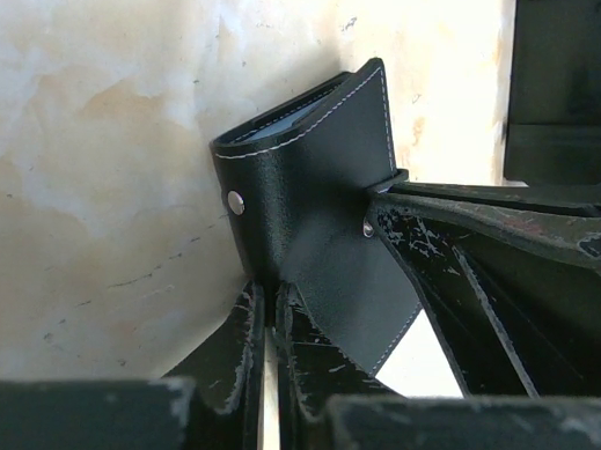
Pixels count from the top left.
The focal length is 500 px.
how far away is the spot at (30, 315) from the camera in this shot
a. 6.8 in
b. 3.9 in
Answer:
b
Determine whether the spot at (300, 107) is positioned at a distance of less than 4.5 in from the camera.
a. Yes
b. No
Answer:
b
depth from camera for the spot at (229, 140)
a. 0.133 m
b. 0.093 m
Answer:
a
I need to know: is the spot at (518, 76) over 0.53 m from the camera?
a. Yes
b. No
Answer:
b
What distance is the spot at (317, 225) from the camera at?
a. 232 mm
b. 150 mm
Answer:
b
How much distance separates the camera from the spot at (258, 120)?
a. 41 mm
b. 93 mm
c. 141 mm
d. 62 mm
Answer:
c
